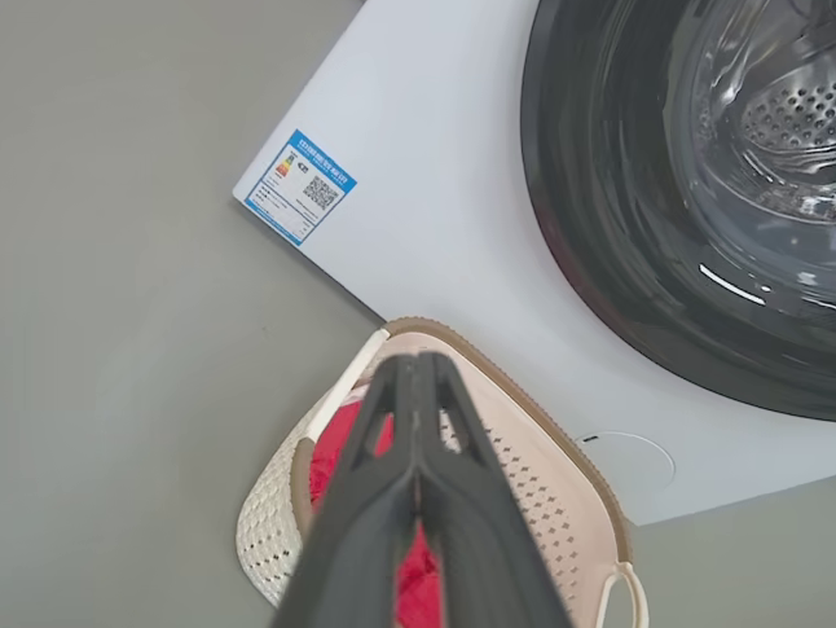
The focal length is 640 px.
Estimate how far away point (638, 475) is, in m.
0.71
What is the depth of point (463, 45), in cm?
46.7
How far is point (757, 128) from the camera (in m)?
0.47
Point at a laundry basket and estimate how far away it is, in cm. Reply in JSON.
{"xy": [567, 505], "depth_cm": 56.6}
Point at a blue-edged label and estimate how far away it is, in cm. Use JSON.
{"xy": [303, 188], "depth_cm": 61.0}
